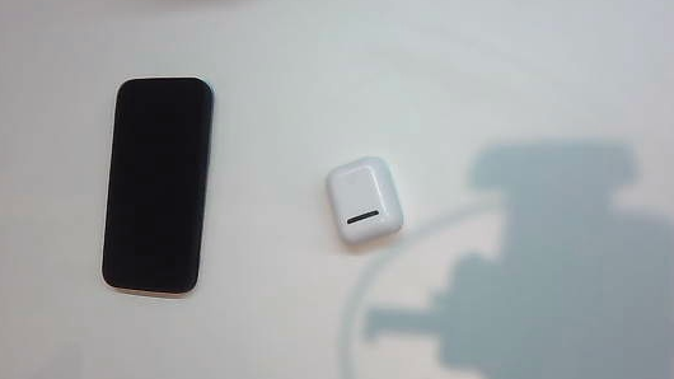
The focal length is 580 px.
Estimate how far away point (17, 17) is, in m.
0.520
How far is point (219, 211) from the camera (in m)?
0.436
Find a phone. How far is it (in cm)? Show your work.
Pixel: (160, 143)
Edge pixels: (148, 290), (166, 78)
Size in the image = √((166 - 148)² + (290 - 78)²) = 213 px
True size ≈ 16.3 cm
Distance from the camera = focal length × true size / size in the image = 580 × 16.3 / 213 = 44.4 cm
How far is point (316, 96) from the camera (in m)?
0.417
